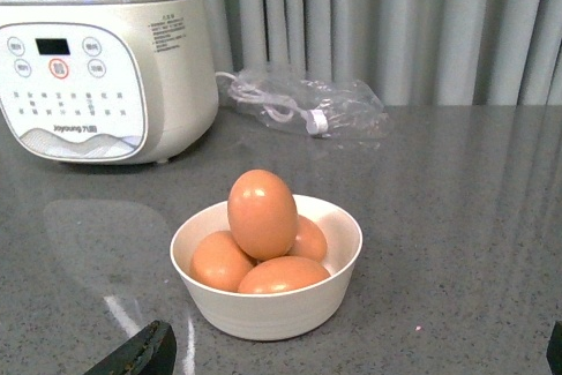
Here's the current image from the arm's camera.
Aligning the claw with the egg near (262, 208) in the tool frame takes 0.039 meters left and 0.051 meters down.
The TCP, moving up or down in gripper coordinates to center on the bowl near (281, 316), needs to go 0.096 meters down.
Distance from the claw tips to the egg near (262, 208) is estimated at 0.170 meters.
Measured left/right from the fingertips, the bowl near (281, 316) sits 0.027 meters left.
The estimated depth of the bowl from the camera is 0.250 meters.
